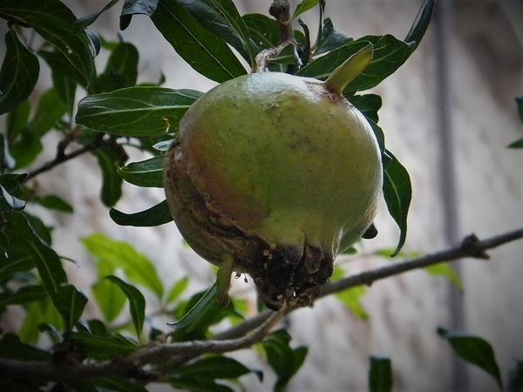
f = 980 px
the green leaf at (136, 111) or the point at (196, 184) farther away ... green leaf at (136, 111)
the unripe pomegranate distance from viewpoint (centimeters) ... 29
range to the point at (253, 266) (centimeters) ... 30
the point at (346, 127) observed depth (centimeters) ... 30
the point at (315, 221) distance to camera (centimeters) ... 29
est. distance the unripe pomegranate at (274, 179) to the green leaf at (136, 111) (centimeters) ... 8
